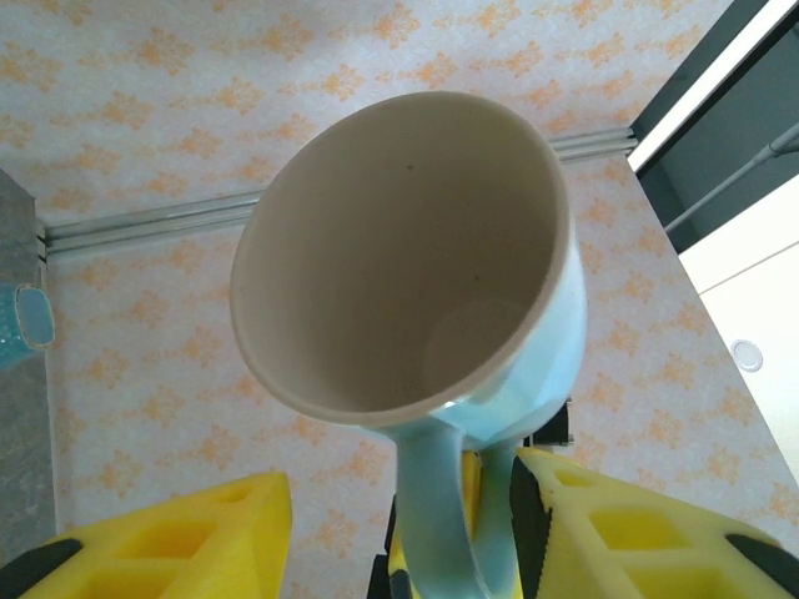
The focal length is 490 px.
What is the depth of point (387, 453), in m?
0.662
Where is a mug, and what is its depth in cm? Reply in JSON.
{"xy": [408, 287], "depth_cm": 16.6}
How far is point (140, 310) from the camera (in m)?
0.693
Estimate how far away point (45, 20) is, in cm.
43.1
